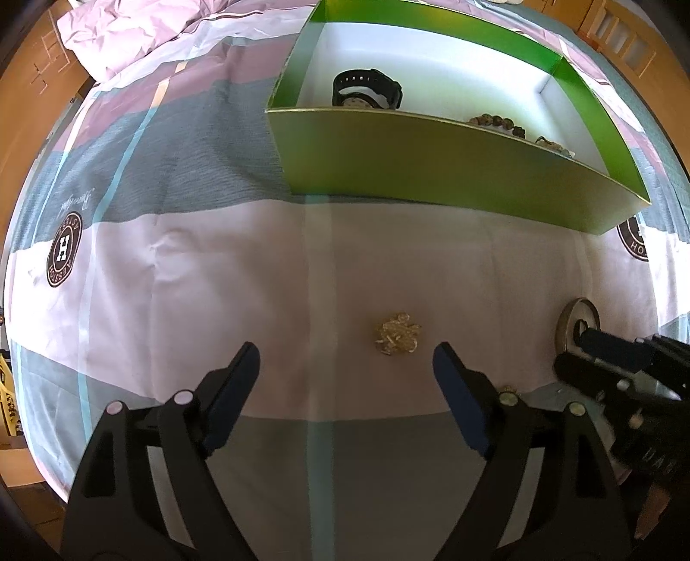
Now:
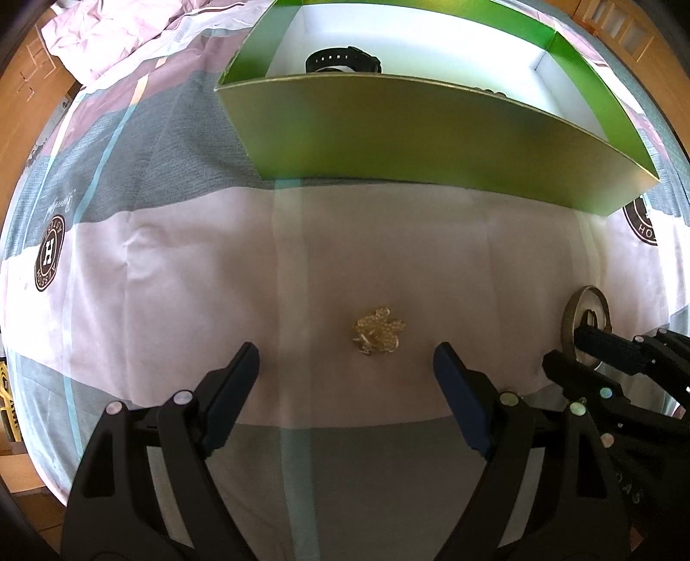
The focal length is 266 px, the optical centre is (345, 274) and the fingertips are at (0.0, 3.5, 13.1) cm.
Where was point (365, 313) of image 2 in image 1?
[388, 318]
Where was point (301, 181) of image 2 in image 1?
[328, 197]
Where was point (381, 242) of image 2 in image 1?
[400, 256]
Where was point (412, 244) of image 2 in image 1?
[427, 259]
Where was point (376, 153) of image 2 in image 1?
[398, 178]
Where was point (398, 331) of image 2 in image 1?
[416, 334]
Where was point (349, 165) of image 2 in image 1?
[373, 186]
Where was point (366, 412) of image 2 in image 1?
[386, 406]
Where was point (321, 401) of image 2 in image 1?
[346, 396]
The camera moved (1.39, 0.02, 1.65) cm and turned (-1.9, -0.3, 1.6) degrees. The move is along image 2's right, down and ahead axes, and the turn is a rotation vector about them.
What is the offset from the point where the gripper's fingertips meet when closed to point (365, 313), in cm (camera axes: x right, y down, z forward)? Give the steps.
Same point in image 1: (388, 318)
Lens distortion: small
With the camera's turn undone = (388, 318) rotated by (1.9, 0.3, -1.6) degrees = (390, 308)
Parallax in x = 390 - 365 = 25 px
Pixels from centre = 390 - 345 = 45 px
Depth = (focal length * move right - pixels from centre * move ahead) / parallax = (266 * 1.39 - 45 * 1.65) / 25 = (369.74 - 74.25) / 25 = 295.49 / 25 = 11.8 cm
Right of the camera = (x - centre x) * depth / focal length = (365 - 345) * 11.8 / 266 = 0.9 cm
Down from the camera = (y - centre y) * depth / focal length = (313 - 274) * 11.8 / 266 = 1.7 cm
From the fingertips = (right, down, depth) - fingertips = (0.9, 1.7, 11.8) - (0.0, 3.5, 13.1) = (0.9, -1.8, -1.3) cm
If I closed now, would that point be between the fingertips? no
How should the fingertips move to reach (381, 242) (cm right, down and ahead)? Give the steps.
Same point in image 1: (400, 256)
Lens distortion: small
With the camera's turn undone = (400, 256) rotated by (1.9, 0.3, -1.6) degrees = (401, 246)
Parallax in x = 401 - 381 = 20 px
Pixels from centre = 401 - 345 = 56 px
Depth = (focal length * move right - pixels from centre * move ahead) / parallax = (266 * 1.39 - 56 * 1.65) / 20 = (369.74 - 92.4) / 20 = 277.34 / 20 = 13.9 cm
Right of the camera = (x - centre x) * depth / focal length = (381 - 345) * 13.9 / 266 = 1.9 cm
Down from the camera = (y - centre y) * depth / focal length = (242 - 274) * 13.9 / 266 = -1.7 cm
From the fingertips = (right, down, depth) - fingertips = (1.9, -1.7, 13.9) - (0.0, 3.5, 13.1) = (1.9, -5.2, 0.8) cm
If I closed now, would that point be between the fingertips? no
